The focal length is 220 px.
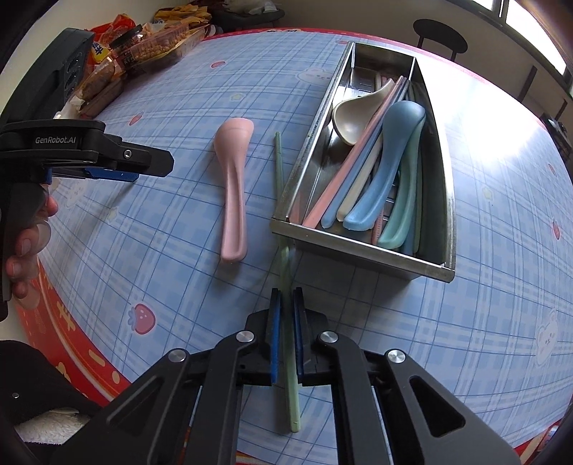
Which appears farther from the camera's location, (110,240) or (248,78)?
(248,78)

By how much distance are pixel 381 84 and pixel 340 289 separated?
0.767 ft

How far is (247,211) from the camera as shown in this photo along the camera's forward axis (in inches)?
6.10

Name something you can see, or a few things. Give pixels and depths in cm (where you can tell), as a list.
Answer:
- blue spoon (385, 168): 13.7 cm
- pink spoon (232, 186): 15.7 cm
- dark stool (439, 36)
- grey spoon (353, 114): 15.8 cm
- green chopstick (278, 165): 16.8 cm
- steel utensil tray (435, 267): 8.7 cm

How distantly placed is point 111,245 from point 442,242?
0.259 meters

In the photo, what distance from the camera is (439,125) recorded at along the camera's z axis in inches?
4.70

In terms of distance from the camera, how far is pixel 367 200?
132 millimetres

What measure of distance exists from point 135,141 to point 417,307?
341 millimetres

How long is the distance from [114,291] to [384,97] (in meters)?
0.308

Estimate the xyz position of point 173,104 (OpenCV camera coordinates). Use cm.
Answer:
(-15.3, -18.3, 23.4)

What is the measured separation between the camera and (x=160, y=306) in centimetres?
13.7

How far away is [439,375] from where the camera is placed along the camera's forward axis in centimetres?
9.8

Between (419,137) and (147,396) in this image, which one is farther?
(419,137)

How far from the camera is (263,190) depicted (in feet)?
0.527

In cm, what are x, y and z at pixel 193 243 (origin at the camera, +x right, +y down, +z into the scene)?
(-6.7, 0.4, 15.2)

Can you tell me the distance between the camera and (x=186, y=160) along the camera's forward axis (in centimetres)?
18.5

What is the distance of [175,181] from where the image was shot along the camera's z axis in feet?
0.580

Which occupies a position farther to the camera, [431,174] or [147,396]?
[431,174]
